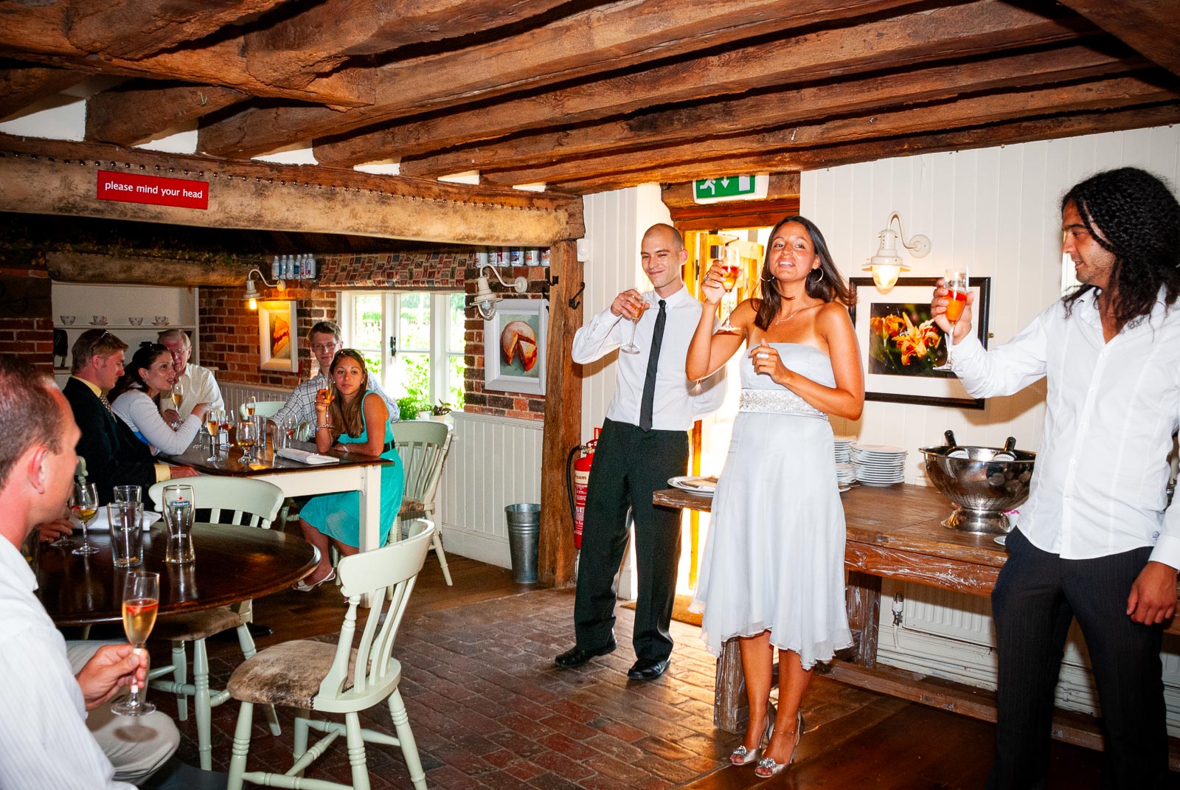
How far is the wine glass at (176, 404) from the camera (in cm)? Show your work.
Edge pixels: (177, 380), (176, 429)
Physical size ≈ 35.1 cm
Apparent size = √((177 − 176)² + (429 − 380)²) = 49 px
Focal length ≈ 950 px
Depth = focal length × physical size ÷ apparent size = 950 × 35.1 ÷ 49 = 680.5 cm
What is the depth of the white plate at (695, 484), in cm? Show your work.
Edge pixels: (667, 482), (716, 486)
Physical size ≈ 18.9 cm
Apparent size = √((716 − 667)² + (486 − 482)²) = 49 px
Depth = focal length × physical size ÷ apparent size = 950 × 18.9 ÷ 49 = 366.4 cm
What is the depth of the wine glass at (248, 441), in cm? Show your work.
Edge pixels: (244, 419), (247, 465)
Physical size ≈ 23.4 cm
Apparent size = √((247 − 244)² + (465 − 419)²) = 46 px
Depth = focal length × physical size ÷ apparent size = 950 × 23.4 ÷ 46 = 483.3 cm
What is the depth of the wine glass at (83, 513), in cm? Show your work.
Edge pixels: (84, 482), (84, 554)
Physical size ≈ 22.7 cm
Apparent size = 554 − 482 = 72 px
Depth = focal length × physical size ÷ apparent size = 950 × 22.7 ÷ 72 = 299.5 cm
